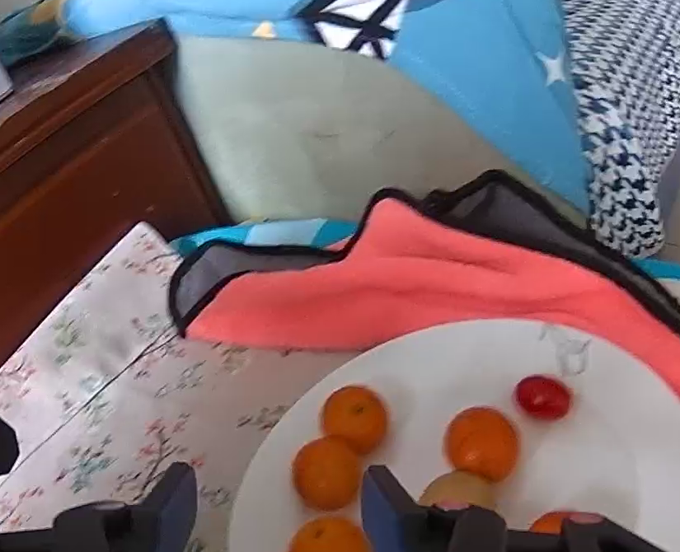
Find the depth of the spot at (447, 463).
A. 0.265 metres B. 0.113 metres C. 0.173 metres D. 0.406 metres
A
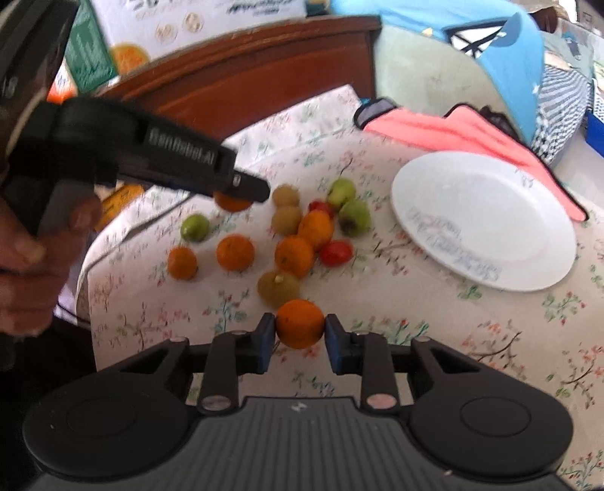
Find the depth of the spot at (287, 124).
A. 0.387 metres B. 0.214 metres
A
